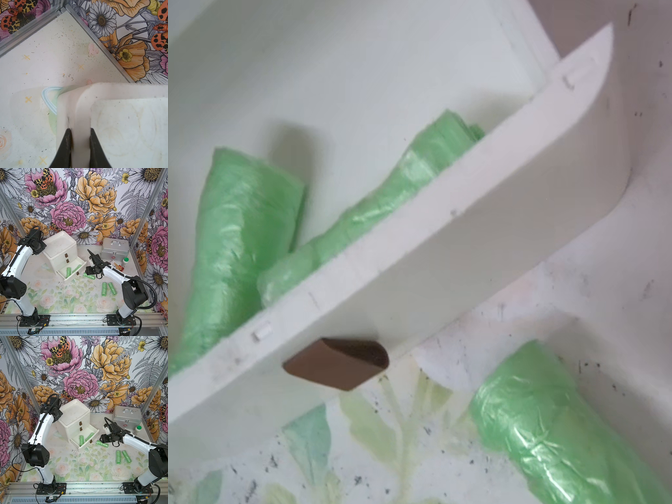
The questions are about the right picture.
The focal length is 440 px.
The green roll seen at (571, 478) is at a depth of 0.134 meters.
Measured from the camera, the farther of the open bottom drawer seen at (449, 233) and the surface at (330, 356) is the surface at (330, 356).
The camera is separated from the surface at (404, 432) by 0.210 meters.
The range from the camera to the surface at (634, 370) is 0.160 meters.
